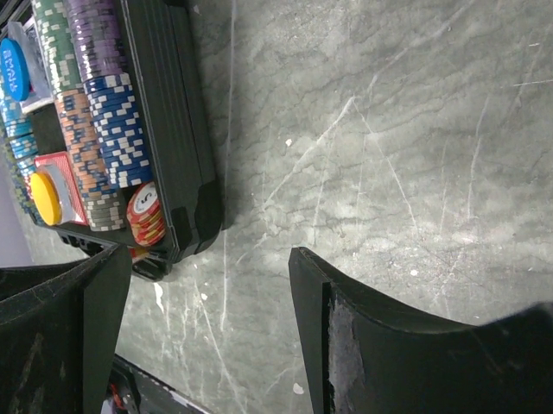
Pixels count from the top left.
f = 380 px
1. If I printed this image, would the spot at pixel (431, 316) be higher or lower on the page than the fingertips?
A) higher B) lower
B
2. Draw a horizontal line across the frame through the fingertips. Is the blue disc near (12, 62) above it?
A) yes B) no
A
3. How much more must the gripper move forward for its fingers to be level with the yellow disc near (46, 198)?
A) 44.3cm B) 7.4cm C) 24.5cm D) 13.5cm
D
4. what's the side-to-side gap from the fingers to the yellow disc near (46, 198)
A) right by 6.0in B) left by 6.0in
B
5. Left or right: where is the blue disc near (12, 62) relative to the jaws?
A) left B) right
A
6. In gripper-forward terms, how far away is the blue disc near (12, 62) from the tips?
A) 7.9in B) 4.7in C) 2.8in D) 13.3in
A
